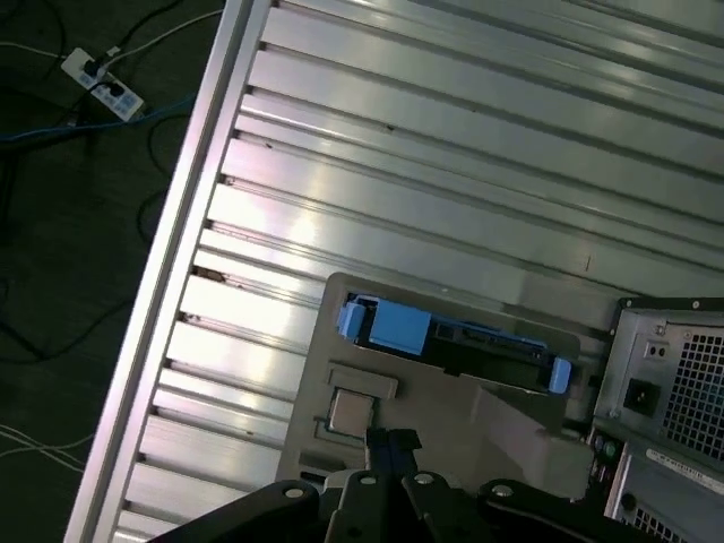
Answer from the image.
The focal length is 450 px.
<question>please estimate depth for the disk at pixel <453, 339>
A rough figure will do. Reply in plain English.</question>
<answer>Close to 221 millimeters.</answer>
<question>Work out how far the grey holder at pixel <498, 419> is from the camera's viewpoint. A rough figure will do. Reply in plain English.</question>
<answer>That's 312 millimeters.</answer>
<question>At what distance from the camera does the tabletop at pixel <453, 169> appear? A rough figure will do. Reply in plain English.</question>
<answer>I'd estimate 385 millimeters.</answer>
